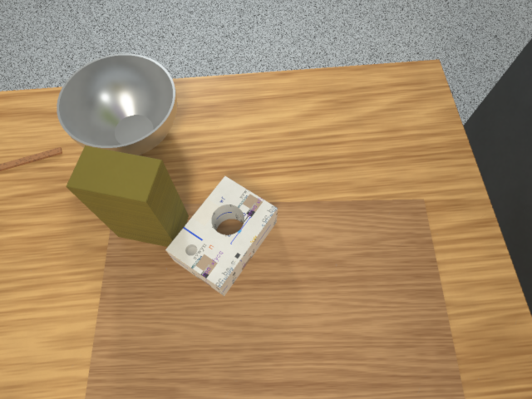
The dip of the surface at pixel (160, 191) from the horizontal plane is 90 deg.
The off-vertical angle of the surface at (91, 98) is 30 deg.
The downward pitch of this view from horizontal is 66 deg.
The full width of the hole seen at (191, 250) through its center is 1.4 cm.
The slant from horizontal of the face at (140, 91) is 49 deg.
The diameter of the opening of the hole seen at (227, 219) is 4.0 cm.
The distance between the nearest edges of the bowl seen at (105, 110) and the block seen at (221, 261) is 10.1 cm.
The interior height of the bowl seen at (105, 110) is 7.5 cm.
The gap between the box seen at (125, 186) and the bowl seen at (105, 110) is 4.4 cm.
